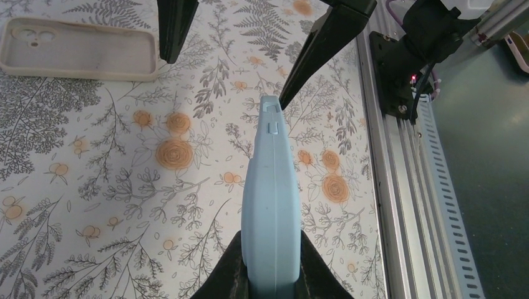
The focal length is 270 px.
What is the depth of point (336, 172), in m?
0.364
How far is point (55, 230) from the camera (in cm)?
23.1
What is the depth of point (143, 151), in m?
0.288
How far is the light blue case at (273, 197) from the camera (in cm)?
6.8
